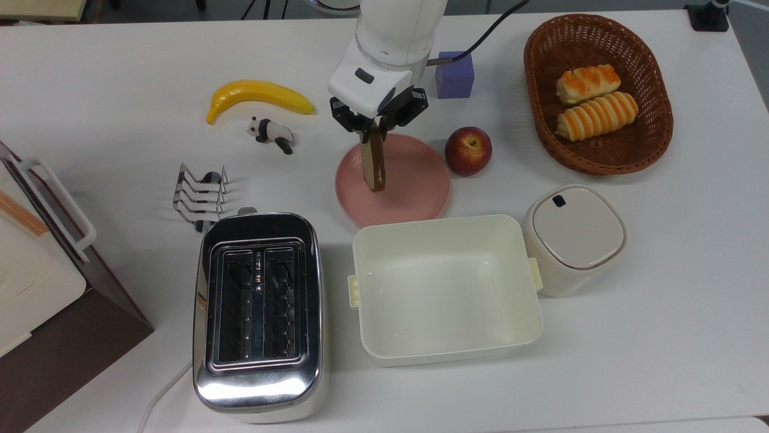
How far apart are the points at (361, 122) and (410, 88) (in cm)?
11.2
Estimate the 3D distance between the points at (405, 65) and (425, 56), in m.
0.026
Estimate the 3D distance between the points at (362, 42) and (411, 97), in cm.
14.7
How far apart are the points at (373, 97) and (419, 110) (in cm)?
16.7
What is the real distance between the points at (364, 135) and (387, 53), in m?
0.220
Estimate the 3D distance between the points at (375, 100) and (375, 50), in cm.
5.2
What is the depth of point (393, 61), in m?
0.573
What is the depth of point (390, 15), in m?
0.512
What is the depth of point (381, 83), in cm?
58.3
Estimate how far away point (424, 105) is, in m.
0.726
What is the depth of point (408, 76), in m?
0.594
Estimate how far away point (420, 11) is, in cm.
50.7
